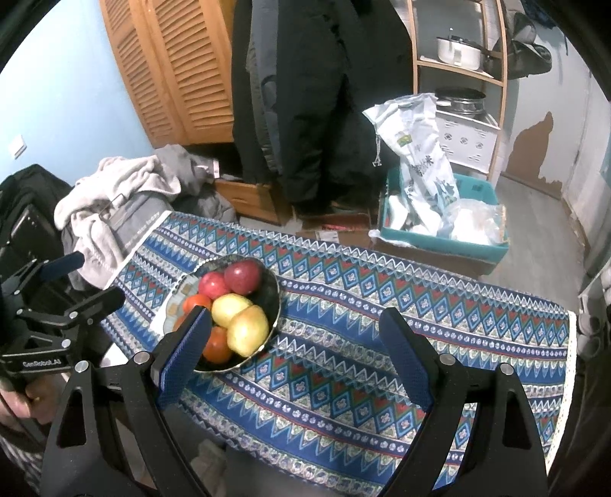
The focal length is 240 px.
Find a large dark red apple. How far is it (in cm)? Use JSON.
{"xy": [243, 275], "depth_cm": 39.9}
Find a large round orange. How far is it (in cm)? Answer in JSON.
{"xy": [217, 351], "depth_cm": 33.6}
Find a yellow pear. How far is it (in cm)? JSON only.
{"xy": [249, 327], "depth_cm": 32.7}
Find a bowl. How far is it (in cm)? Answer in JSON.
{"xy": [266, 297], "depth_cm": 42.8}
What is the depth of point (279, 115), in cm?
51.7
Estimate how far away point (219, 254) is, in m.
0.538
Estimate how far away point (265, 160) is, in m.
0.692
